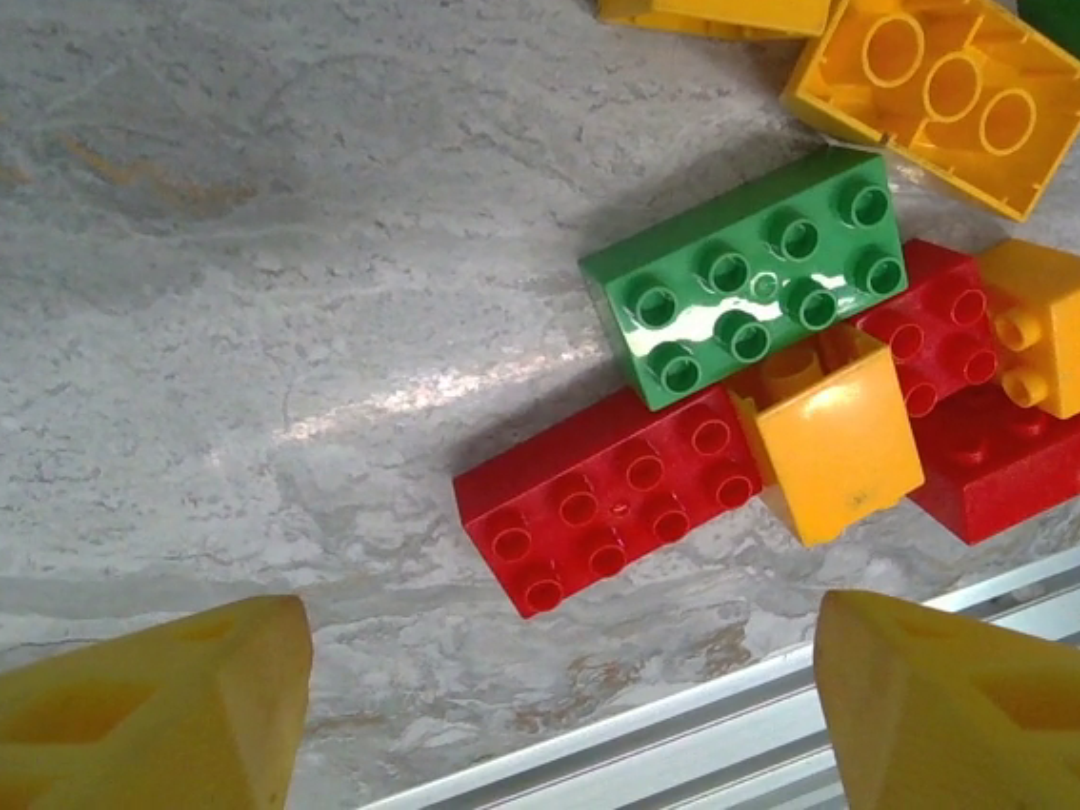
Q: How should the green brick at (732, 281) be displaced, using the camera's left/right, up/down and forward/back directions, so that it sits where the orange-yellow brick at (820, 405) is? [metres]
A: right: 0.019 m, down: 0.025 m, forward: 0.003 m
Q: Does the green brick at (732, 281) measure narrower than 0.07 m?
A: yes
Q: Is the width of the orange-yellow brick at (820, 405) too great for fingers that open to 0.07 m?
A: no
